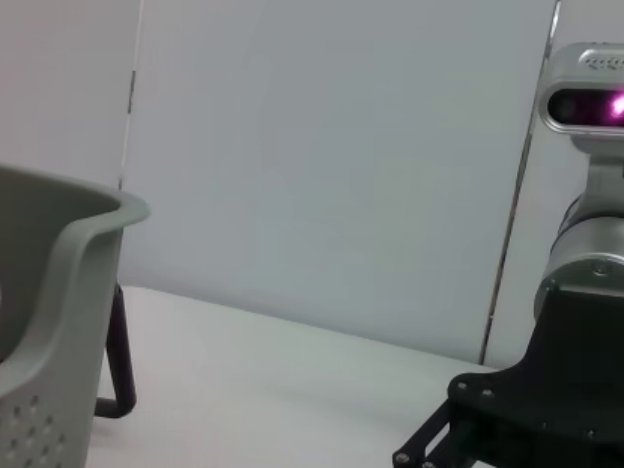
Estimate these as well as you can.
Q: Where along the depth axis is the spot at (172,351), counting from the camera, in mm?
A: 726 mm
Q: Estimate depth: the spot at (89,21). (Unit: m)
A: 0.86 m
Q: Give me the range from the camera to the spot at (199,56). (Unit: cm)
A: 85 cm
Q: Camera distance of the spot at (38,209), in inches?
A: 14 in
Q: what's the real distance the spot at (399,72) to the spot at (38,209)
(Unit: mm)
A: 506 mm
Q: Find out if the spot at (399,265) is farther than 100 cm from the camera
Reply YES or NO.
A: NO
